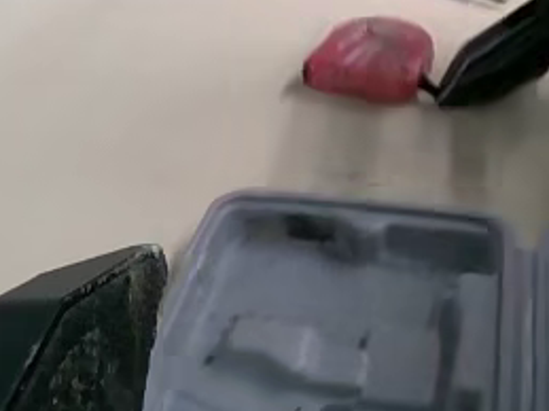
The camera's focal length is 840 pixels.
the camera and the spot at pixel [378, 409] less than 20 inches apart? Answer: Yes
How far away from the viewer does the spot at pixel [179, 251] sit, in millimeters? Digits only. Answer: 334
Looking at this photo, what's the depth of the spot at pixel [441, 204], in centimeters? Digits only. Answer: 34.7
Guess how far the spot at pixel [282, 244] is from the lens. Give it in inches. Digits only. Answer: 13.0
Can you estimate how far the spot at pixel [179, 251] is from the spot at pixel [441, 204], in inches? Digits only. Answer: 4.3
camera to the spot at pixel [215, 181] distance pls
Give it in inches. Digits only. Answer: 14.6
